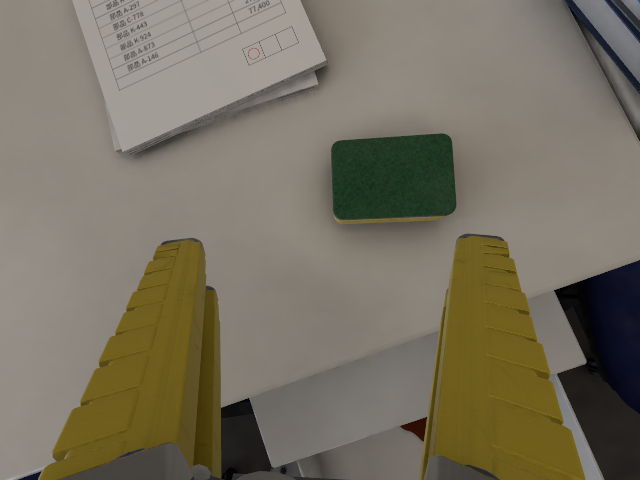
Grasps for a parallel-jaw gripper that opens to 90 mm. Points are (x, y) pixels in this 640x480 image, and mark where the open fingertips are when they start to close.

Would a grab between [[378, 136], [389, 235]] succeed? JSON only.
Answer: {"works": true}

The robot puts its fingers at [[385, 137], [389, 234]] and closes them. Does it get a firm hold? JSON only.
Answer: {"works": true}

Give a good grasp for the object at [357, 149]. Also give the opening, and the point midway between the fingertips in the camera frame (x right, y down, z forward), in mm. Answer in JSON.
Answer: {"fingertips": [[376, 136], [391, 236]], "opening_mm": 89, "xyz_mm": [55, -47, 240]}

